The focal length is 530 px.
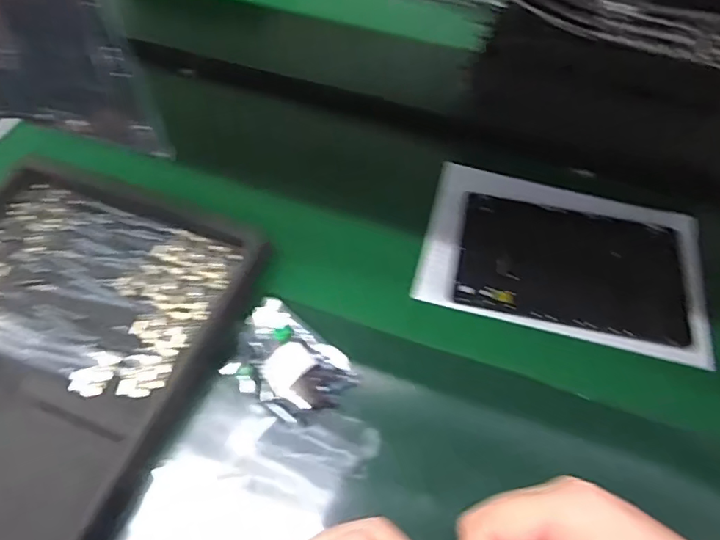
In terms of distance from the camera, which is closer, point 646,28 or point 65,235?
point 65,235

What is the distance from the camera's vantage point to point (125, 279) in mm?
520

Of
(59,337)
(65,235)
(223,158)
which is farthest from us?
(223,158)

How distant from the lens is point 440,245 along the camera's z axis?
0.571m

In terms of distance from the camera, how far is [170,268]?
1.733 ft

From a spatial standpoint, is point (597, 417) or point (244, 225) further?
point (244, 225)

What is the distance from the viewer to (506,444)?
0.442 metres

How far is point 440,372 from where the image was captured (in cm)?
46.9

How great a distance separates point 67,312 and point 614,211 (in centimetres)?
57.7

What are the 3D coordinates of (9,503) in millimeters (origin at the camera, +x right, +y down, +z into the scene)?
(-274, 183, 417)

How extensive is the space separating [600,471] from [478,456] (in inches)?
4.03

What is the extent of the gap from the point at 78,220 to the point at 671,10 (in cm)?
76.3

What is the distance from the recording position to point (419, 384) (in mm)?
463

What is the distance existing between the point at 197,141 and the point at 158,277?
0.332 metres

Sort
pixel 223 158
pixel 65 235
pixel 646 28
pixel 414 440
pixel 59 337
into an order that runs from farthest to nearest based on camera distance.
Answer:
1. pixel 223 158
2. pixel 646 28
3. pixel 65 235
4. pixel 59 337
5. pixel 414 440

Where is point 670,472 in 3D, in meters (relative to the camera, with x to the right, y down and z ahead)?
(0.254, 0.165, 0.437)

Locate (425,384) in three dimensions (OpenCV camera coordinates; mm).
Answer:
(57, 100, 463)

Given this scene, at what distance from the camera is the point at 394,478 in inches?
16.87

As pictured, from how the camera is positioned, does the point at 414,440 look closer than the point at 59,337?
Yes

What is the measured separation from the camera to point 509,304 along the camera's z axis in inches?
20.59

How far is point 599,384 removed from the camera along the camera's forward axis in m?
0.466

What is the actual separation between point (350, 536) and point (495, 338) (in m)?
0.314

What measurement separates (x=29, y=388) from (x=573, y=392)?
46.9 centimetres
